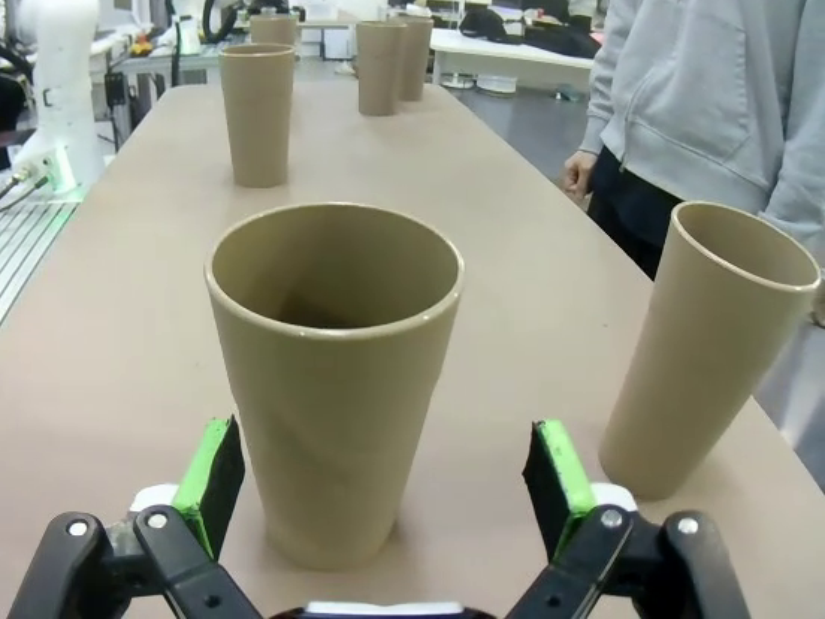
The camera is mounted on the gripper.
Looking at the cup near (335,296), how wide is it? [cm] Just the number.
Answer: 7.3
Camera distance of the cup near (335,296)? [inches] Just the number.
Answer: 9.4
